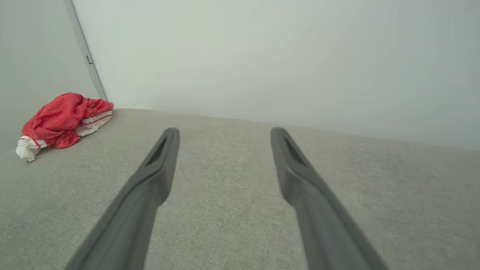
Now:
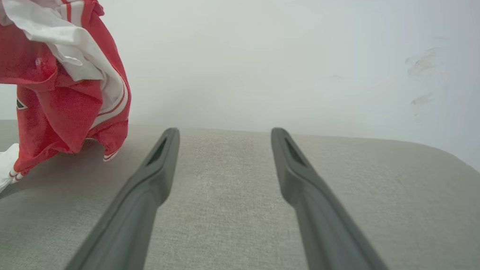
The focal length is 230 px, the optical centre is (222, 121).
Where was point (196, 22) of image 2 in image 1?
[317, 12]
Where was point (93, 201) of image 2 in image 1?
[233, 199]
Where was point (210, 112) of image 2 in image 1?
[321, 111]
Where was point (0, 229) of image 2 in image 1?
hidden
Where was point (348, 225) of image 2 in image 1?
on the gripper
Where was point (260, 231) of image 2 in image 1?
out of view
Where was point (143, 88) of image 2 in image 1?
[249, 83]
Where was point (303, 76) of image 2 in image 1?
[452, 73]
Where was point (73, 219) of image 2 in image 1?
[219, 216]
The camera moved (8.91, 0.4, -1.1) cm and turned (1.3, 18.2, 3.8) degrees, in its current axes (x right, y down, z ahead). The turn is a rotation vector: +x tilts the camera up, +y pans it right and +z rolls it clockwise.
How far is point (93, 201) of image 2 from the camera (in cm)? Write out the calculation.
In image 1: (233, 199)
Lens distortion: small
Corrected for the turn = (233, 199) rotated by (-1.3, -18.2, -3.8) degrees = (164, 209)
Parallax in x = 164 - 93 = 71 px
Pixels from centre = 164 - 222 = -58 px
Depth = (focal length · move right - pixels from centre · move ahead) / parallax = (230 · 8.91 - (-58) · (-1.1)) / 71 = (2049.3 - 63.8) / 71 = 1985.5 / 71 = 28.0 cm
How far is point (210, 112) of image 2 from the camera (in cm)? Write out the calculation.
In image 1: (321, 111)
Lens distortion: small
Corrected for the turn = (321, 111) rotated by (-1.3, -18.2, -3.8) degrees = (242, 113)
Parallax in x = 242 - 210 = 32 px
Pixels from centre = 242 - 222 = 20 px
Depth = (focal length · move right - pixels from centre · move ahead) / parallax = (230 · 8.91 - 20 · (-1.1)) / 32 = (2049.3 - (-22)) / 32 = 2071.3 / 32 = 64.7 cm
